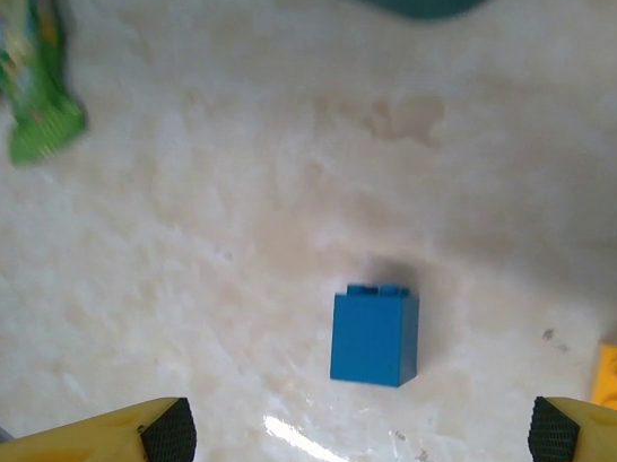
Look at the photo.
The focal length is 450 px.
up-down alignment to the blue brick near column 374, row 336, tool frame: down 4.3 cm
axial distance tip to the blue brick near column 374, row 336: 8.8 cm
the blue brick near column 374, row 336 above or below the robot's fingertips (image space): above
